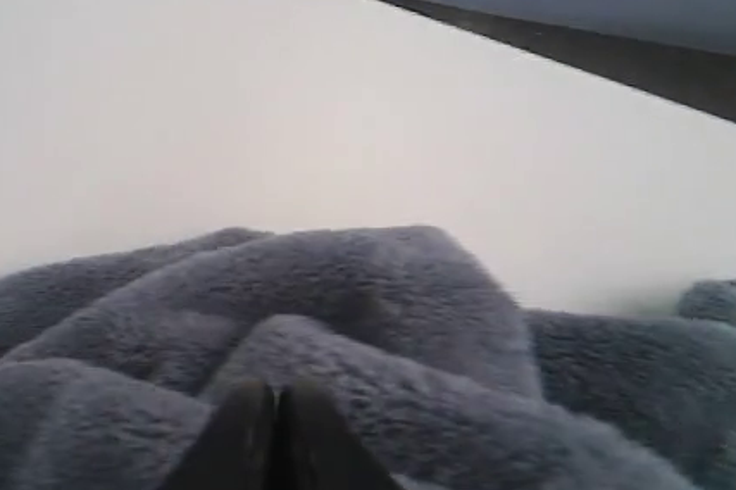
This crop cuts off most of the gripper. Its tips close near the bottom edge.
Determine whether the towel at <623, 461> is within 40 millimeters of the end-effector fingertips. no
